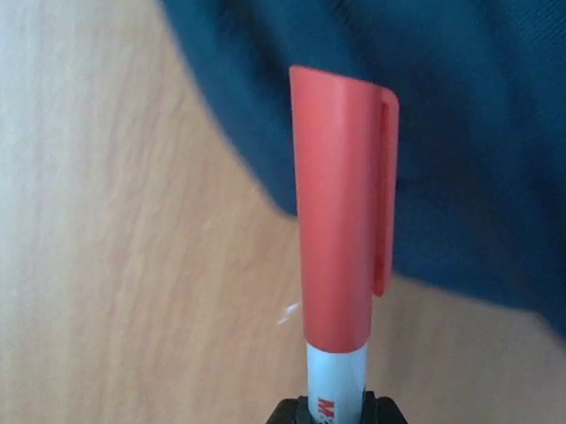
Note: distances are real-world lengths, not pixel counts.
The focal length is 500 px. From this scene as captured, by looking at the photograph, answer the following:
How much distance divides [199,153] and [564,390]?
8.50 inches

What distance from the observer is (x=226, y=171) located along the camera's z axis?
0.612ft

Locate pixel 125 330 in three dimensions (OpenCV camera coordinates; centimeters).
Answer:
(-6.0, 4.6, 19.3)

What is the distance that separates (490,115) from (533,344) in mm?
182

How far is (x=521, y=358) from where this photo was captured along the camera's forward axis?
9.03 inches

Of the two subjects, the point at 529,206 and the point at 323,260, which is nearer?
the point at 323,260

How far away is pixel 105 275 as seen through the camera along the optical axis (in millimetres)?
187

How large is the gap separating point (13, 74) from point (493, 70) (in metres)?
0.148

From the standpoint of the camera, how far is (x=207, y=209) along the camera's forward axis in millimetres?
188

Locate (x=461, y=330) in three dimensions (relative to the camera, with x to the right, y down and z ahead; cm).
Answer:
(8.3, 5.5, 22.0)

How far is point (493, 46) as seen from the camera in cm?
8.5

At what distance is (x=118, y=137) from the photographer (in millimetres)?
178

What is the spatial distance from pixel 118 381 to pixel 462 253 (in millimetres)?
140

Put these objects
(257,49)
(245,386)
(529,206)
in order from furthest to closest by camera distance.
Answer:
(245,386) → (257,49) → (529,206)

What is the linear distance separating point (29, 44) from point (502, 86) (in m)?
0.146

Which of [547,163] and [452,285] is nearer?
[547,163]

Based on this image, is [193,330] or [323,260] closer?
[323,260]

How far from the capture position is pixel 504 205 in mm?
97

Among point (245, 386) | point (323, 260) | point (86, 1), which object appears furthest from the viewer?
point (245, 386)

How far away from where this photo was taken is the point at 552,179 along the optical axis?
8.8 centimetres

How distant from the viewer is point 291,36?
4.63 inches

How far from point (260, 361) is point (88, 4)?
0.143 meters

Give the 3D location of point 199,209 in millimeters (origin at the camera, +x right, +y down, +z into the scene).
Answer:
(-30, -1, 188)
